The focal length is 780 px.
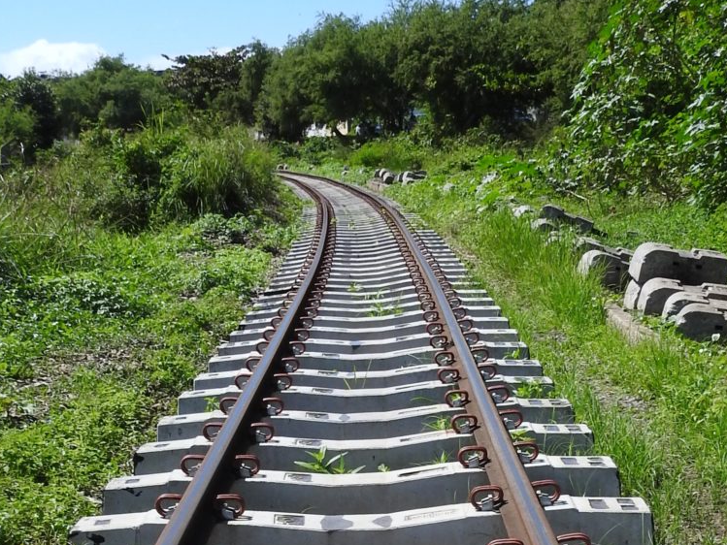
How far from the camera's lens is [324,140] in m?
47.0

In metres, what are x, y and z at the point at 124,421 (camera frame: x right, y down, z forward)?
(-1.39, 0.87, 4.67)

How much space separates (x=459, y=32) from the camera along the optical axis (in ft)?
125

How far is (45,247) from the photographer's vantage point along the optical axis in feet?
28.5

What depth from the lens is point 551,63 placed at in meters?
34.5

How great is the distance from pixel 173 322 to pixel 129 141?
381 inches

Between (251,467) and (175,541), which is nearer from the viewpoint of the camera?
(175,541)

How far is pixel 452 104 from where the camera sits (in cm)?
3844

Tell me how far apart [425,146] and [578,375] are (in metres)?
31.0

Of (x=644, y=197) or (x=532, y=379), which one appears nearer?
(x=532, y=379)

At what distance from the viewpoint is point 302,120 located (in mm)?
53723

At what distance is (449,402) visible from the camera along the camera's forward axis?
423 centimetres

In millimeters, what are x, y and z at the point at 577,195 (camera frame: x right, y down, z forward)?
(3916, -1415, 14153)

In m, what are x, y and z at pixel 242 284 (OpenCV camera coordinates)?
(-1.27, 0.13, 8.32)

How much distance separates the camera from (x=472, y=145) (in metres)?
31.8

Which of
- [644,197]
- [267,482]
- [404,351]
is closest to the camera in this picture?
[267,482]

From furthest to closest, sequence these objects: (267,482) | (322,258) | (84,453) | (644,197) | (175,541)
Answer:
(644,197), (322,258), (84,453), (267,482), (175,541)

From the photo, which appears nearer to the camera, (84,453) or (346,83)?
(84,453)

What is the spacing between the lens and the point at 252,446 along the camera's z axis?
12.2 feet

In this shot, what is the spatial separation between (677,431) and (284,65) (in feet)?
174

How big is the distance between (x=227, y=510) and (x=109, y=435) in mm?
1665

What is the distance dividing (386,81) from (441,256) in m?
38.2

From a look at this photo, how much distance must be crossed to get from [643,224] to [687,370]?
6.58 metres
